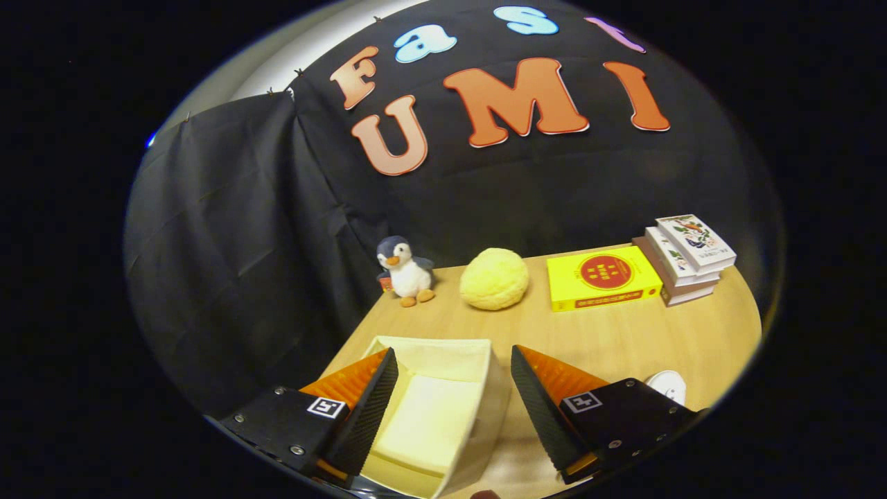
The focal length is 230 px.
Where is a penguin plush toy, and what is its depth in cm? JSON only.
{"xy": [407, 269], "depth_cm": 61.9}
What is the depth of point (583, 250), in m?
0.607
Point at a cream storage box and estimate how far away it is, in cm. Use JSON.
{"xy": [445, 413], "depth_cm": 30.5}
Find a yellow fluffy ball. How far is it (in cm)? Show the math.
Pixel: (494, 281)
Endpoints: (461, 278), (528, 278)
Size in pixels = 528 - 461 = 67 px
Real size ~ 14.9 cm
Distance = focal length * real size / size in pixels = 230 * 14.9 / 67 = 51.1 cm
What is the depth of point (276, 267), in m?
0.732
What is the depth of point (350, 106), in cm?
62.9
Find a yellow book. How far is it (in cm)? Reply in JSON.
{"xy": [605, 278], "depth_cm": 41.6}
